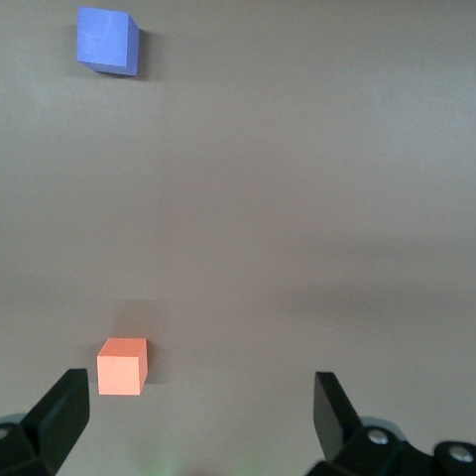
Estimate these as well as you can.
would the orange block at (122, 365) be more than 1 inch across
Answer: yes
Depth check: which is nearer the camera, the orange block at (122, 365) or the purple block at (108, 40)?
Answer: the purple block
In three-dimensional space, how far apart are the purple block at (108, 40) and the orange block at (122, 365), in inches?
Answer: around 17.0 inches
